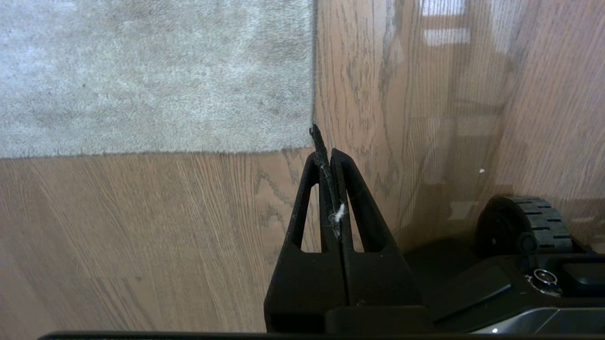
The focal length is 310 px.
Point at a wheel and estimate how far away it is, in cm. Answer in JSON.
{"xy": [522, 228], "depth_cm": 45.5}
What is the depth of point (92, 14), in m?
0.406
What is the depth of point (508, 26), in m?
0.414
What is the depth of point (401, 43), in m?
0.427
